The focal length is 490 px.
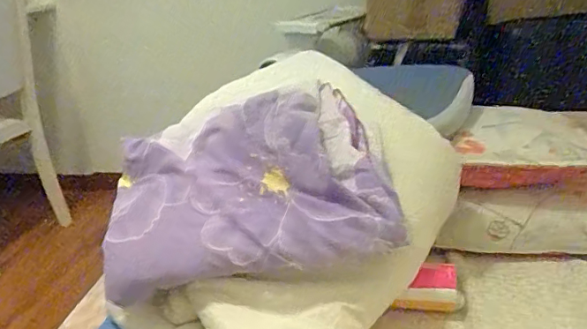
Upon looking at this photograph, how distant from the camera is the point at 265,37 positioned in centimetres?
140.2

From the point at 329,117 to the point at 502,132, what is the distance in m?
0.328

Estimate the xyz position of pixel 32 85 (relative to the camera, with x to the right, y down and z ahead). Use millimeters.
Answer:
(-943, -283, 1783)

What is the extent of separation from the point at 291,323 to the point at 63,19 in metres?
1.332

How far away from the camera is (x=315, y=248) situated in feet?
1.982

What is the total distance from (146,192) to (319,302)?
0.967 feet

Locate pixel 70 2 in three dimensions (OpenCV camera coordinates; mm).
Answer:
(-663, -482, 1467)

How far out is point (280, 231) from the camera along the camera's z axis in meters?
0.618

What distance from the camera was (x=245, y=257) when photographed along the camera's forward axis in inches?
23.71

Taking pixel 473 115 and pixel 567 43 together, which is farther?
pixel 567 43

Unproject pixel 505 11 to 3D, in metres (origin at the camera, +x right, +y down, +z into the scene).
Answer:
(0.470, -0.339, 1.095)

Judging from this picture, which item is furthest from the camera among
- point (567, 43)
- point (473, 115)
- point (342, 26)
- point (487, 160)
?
point (342, 26)

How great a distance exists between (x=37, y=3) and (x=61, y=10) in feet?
0.260

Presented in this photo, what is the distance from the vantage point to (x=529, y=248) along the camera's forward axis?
0.795m

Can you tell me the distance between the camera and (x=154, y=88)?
178.2 cm

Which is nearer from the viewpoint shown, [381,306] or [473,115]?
[381,306]

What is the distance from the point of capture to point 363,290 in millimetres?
621

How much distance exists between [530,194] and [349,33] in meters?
0.839

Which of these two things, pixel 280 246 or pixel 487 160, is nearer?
pixel 280 246

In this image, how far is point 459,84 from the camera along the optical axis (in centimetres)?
112.6

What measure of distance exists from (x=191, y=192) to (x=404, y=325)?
34.9 cm

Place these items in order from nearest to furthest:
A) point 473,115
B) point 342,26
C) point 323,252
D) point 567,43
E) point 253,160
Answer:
point 323,252, point 253,160, point 473,115, point 567,43, point 342,26

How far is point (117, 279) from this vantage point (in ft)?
2.135
